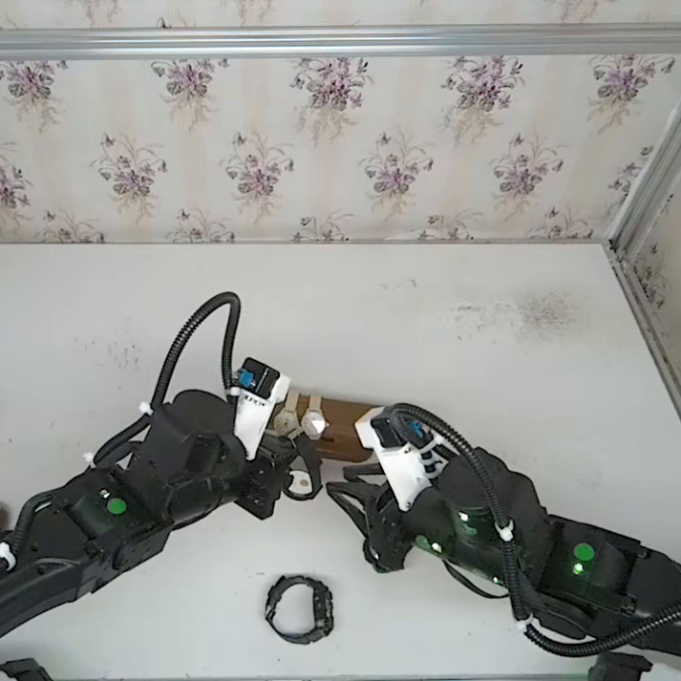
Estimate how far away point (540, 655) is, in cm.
80.9
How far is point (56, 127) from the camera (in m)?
1.080
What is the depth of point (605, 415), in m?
1.010
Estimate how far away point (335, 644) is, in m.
0.807
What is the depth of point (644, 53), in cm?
100.7
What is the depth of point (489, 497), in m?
0.538
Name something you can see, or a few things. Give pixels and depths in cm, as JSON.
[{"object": "black round bracelet watch", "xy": [324, 601], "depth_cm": 79.8}]
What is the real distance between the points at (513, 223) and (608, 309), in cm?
21.8
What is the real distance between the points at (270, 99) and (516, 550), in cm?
74.6
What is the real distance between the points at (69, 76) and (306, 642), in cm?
82.5
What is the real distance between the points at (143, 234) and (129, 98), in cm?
25.7
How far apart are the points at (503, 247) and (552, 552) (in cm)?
76.8
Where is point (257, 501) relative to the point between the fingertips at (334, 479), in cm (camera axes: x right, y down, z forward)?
-7.9, 0.8, -5.4
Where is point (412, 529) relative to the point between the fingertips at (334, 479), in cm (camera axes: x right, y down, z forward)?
6.2, 2.3, -9.4
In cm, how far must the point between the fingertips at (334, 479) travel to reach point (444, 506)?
13.5
